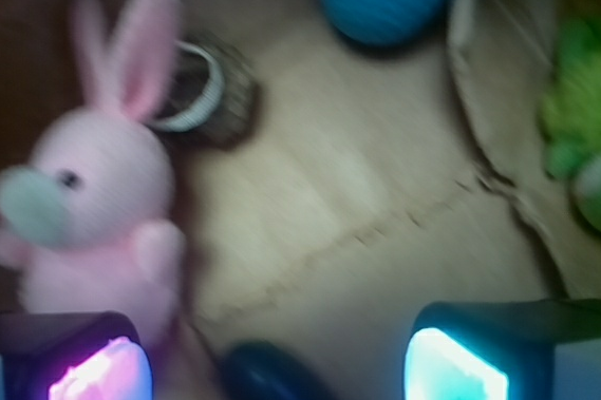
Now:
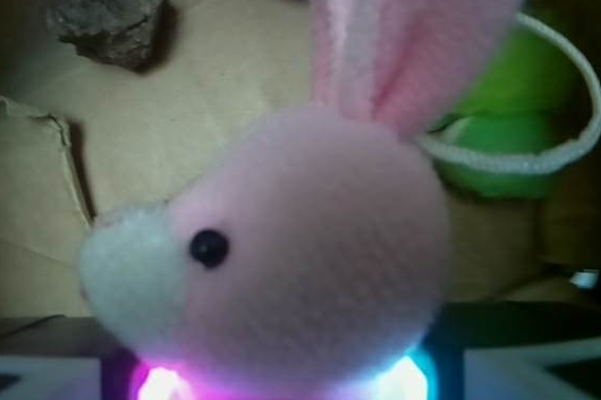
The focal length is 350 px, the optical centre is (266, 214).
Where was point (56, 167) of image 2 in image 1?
hidden
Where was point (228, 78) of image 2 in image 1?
[324, 145]
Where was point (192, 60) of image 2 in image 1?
[283, 132]
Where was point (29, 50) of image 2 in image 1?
hidden
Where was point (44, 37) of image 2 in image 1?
hidden
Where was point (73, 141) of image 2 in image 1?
hidden
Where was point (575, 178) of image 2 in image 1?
out of view
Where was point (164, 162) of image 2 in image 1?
[263, 244]
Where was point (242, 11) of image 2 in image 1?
[328, 77]
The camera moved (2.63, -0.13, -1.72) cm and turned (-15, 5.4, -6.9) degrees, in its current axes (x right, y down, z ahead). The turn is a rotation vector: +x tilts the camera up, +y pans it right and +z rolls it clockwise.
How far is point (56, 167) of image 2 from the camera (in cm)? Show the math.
Same point in image 1: hidden, so can't triangulate
Depth ≈ 12.5 cm
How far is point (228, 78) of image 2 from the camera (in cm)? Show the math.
Same point in image 1: (324, 145)
Lens distortion: small
Without the rotation = (324, 145) rotated by (15, -5.4, 6.9) degrees = (308, 50)
Shift in x = 308 − 228 = 80 px
Pixels from centre = 308 − 266 = 42 px
Depth = (focal length × move right − pixels from centre × move ahead) ÷ shift = (350 × 2.63 − 42 × (-1.72)) ÷ 80 = (920.5 − (-72.24)) ÷ 80 = 992.74 ÷ 80 = 12.4 cm
